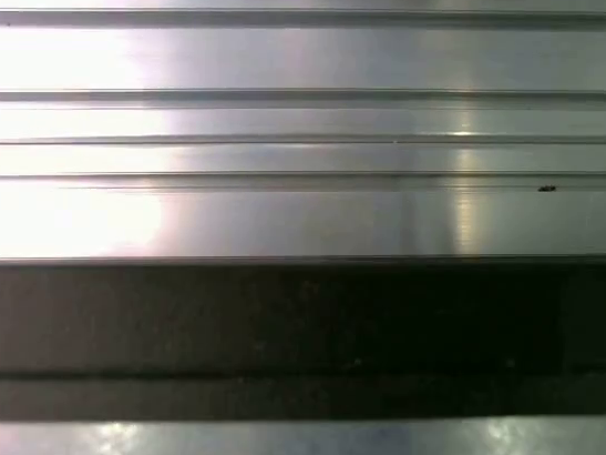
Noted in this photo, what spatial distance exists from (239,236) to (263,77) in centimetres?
7.9

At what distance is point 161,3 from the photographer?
0.700 feet

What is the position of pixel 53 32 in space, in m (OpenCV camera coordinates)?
(-0.120, -0.094, 0.215)

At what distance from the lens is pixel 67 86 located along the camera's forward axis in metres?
0.215

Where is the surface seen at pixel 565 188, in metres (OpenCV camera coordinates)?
(0.134, -0.020, 0.218)

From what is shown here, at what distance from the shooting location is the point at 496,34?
0.699 feet

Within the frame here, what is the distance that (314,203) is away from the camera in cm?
22.1

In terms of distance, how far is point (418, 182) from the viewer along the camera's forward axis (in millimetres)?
220

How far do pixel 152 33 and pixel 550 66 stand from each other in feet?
0.642

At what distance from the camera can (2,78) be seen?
0.707ft

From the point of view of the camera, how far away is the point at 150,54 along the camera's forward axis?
21.4 cm

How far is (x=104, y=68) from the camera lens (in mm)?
215

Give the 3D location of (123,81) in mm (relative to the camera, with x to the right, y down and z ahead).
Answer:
(-87, -70, 215)

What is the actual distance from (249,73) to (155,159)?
0.204 feet

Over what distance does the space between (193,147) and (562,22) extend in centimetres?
19.3

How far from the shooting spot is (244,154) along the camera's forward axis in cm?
21.8

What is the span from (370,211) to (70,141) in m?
0.152

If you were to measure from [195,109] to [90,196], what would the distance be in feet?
0.224
